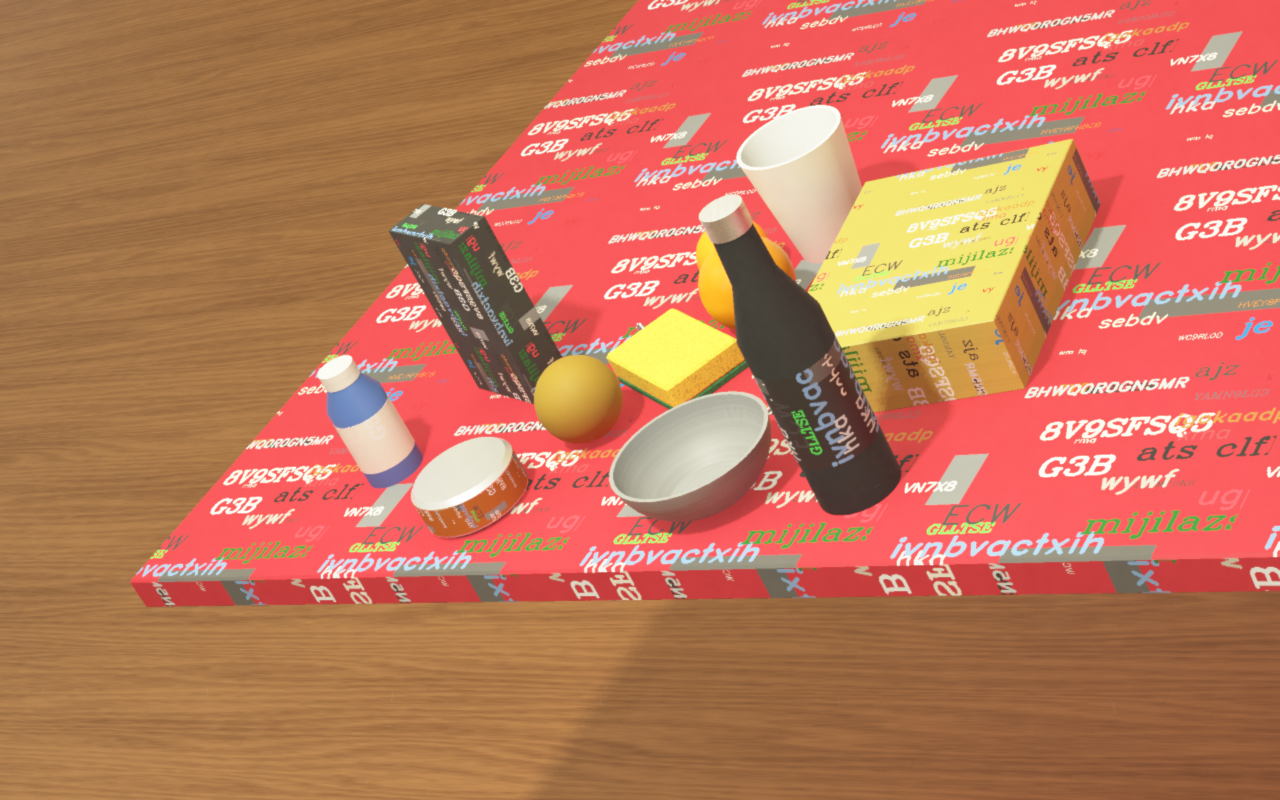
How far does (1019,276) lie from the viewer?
186.9cm

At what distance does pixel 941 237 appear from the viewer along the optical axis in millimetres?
1949

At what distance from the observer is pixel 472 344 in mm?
2164

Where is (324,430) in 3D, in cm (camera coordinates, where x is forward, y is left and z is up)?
(227.9, 26.4, -2.5)

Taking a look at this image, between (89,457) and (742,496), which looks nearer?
(742,496)

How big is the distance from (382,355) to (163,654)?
1327 millimetres

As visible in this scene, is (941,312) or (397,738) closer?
(941,312)

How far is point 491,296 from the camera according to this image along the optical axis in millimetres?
2098

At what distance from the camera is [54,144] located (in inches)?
217.90

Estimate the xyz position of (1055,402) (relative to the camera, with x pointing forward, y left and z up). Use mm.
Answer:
(1820, -277, -2)

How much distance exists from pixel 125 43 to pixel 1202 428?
176.92 inches

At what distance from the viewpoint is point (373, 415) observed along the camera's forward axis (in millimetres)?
2116

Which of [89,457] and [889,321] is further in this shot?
[89,457]

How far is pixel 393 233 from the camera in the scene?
2.138m

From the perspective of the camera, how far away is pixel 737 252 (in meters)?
1.735

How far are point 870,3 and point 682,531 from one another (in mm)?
783

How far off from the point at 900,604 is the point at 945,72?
0.784 meters

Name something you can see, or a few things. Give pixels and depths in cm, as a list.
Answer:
- box (477, 299): 209.7 cm
- can (469, 487): 200.9 cm
